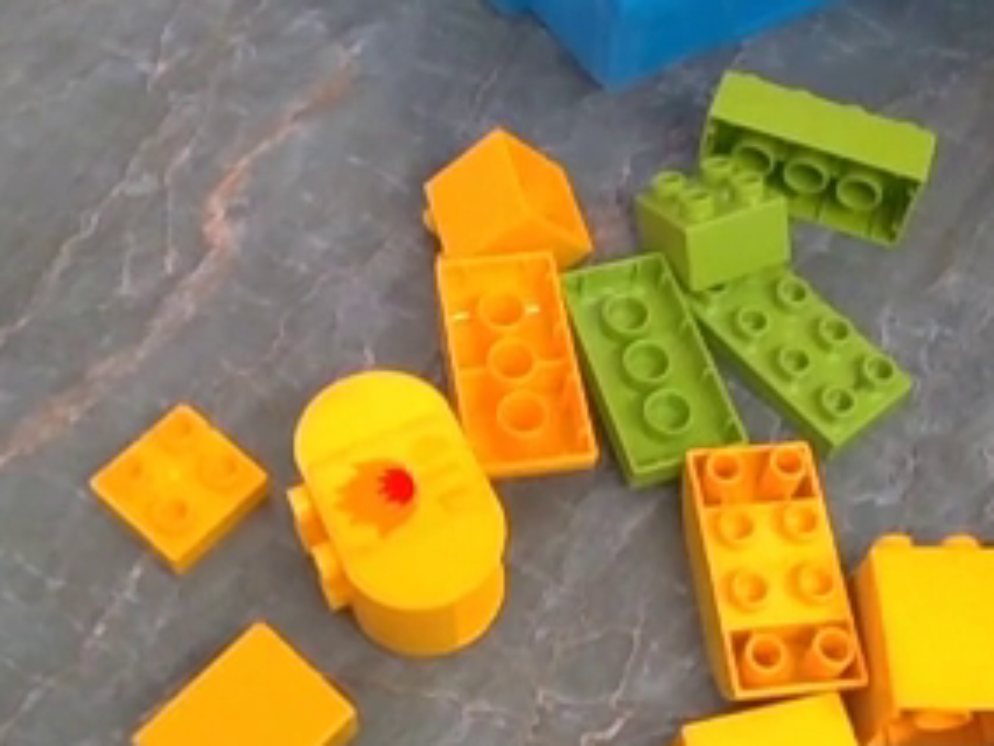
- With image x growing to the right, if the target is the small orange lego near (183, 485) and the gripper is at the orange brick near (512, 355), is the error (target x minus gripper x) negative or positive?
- negative
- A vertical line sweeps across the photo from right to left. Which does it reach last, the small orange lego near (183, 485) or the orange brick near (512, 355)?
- the small orange lego
